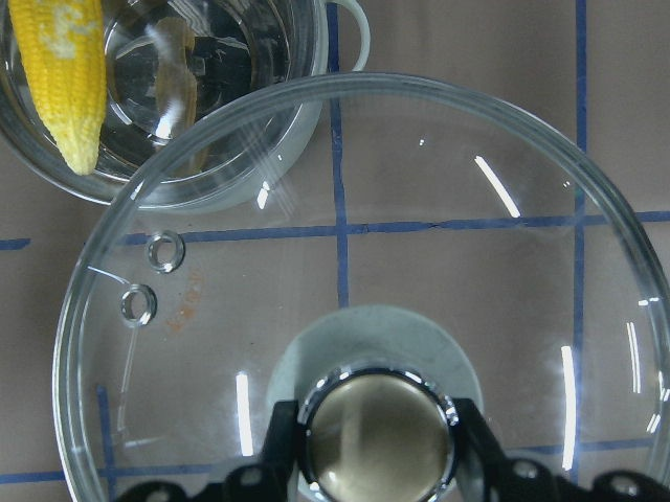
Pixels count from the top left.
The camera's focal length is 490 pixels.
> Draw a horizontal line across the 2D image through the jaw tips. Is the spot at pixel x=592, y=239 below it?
no
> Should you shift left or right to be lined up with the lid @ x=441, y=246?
right
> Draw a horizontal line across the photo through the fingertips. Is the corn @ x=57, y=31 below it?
no
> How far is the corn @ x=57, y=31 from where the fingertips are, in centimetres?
31.7 centimetres
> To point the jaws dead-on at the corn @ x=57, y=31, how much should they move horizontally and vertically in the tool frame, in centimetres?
left: 19.3 centimetres, then up: 18.2 centimetres
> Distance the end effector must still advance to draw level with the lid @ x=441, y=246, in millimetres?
321 millimetres
